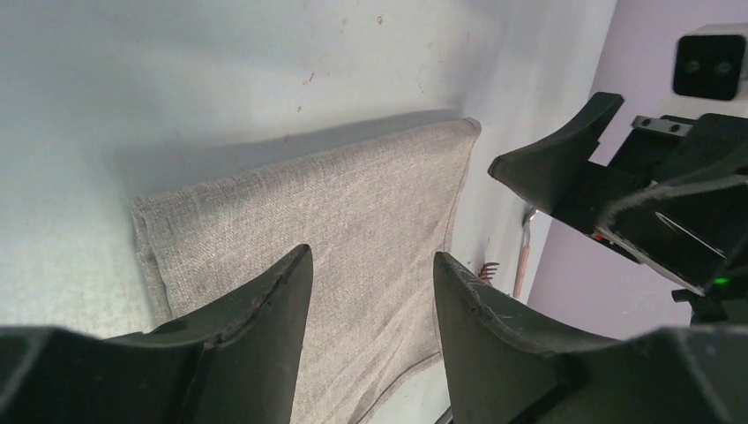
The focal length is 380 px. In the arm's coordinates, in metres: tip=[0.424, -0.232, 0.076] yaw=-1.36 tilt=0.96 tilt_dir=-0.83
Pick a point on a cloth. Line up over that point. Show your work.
Cloth: at (359, 199)
Where the gripper would land: (273, 215)
Offset right in the image ≈ 0.063 m
Offset up in the image ≈ -0.012 m, ignoring height (the point only appears above the landing spot because of the viewpoint)
Image right, in the arm's axes = (cos(yaw), sin(yaw)) = (cos(-1.36), sin(-1.36)) = (0.209, -0.978)
Image up, in the arm's axes = (-sin(yaw), cos(yaw)) = (0.978, 0.209)
Move = offset right × image right + offset up × image up = 0.063 × (0.209, -0.978) + (-0.012) × (0.978, 0.209) = (0.001, -0.064) m
Goal = tip + move = (0.424, -0.232) + (0.001, -0.064) = (0.425, -0.296) m
Length of the move = √(0.001² + (-0.064)²) = 0.064 m
Lined up already (within 0.02 m)? 0.064 ≥ 0.02, so no
